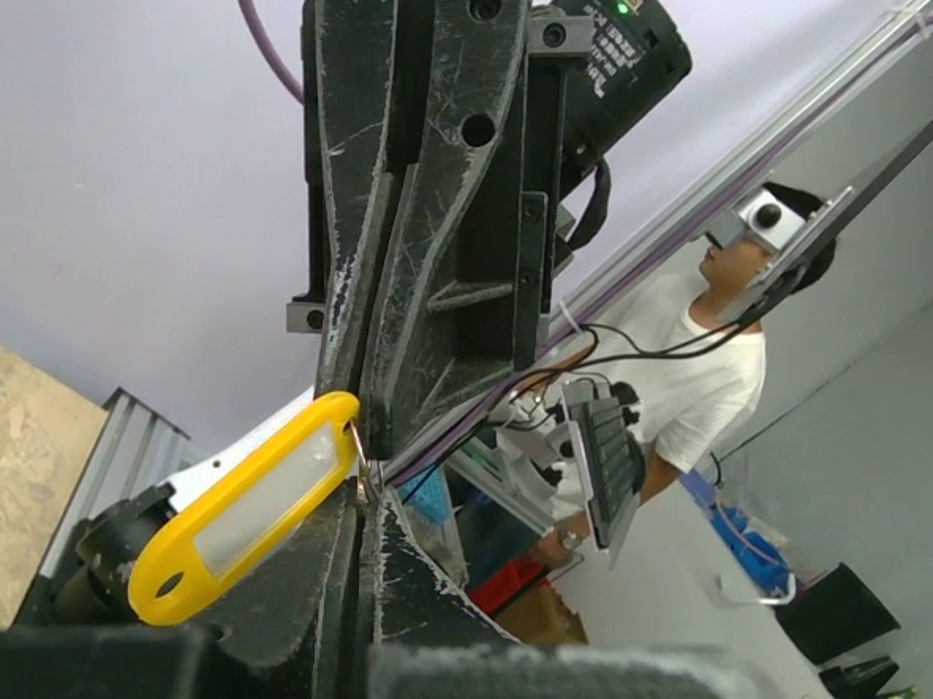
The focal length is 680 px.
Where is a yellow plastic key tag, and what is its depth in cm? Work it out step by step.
Pixel: (242, 517)
Endpoints: (133, 610), (353, 425)
Apparent size = sqrt((353 - 133)^2 + (610 - 425)^2) = 287 px
Physical size: about 5.1 cm
Distance from the camera = focal length * physical size / apparent size = 680 * 5.1 / 287 = 12.1 cm
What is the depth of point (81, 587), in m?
0.508
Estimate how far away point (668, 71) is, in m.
0.243
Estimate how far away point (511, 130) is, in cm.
17.1
